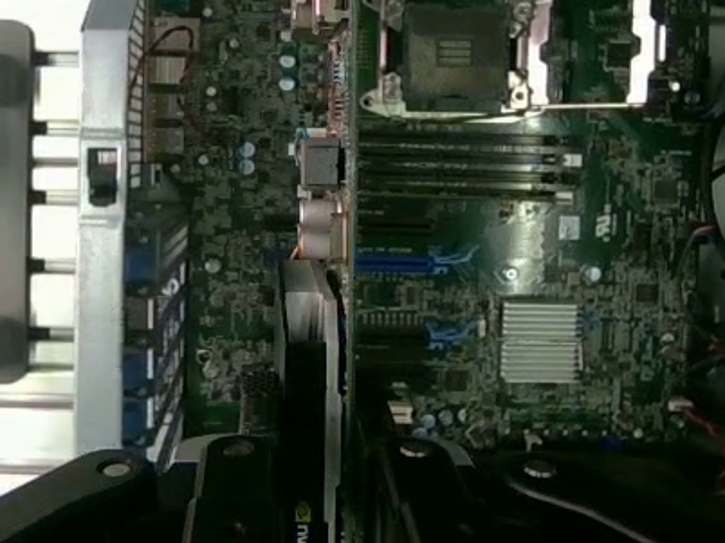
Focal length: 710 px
Would you mind estimating how wide the small finned block is? [m]
About 0.043 m

Measure how far the socket at (455,53) and the small finned block at (540,338) are from each other. [m]
About 0.164 m

Of the gpu and the socket, which one is farther from the camera?
The socket

